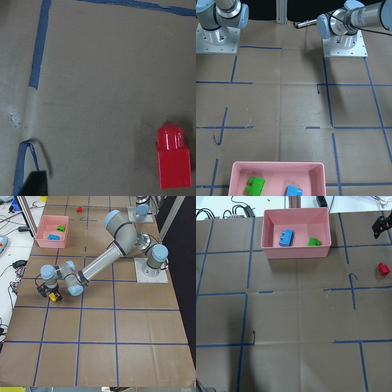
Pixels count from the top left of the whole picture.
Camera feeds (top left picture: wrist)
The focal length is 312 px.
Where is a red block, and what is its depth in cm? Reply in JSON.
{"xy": [173, 162], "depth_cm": 30.3}
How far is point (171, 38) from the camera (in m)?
0.330
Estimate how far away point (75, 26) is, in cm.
33.3
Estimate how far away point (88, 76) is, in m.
0.334
